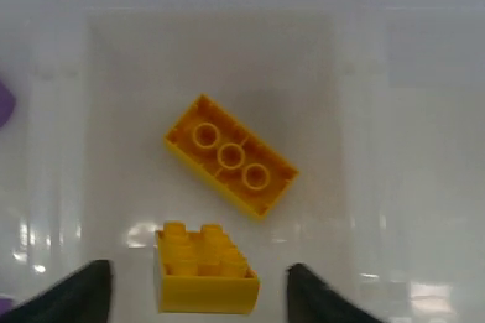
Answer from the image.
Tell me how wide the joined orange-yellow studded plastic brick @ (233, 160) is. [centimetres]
3.2 centimetres.
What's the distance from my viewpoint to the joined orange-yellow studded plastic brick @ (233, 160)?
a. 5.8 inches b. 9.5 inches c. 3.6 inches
b
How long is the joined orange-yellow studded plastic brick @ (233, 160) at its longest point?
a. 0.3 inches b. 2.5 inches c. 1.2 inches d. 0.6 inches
b
